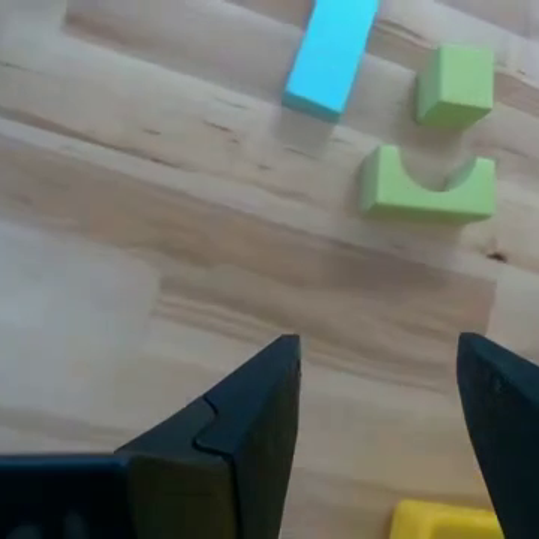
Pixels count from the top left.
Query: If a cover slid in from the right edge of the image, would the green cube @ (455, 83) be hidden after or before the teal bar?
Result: Before
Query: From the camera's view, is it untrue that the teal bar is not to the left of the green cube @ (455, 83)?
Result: Yes
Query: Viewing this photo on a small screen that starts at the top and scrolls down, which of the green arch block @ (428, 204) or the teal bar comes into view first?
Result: The teal bar
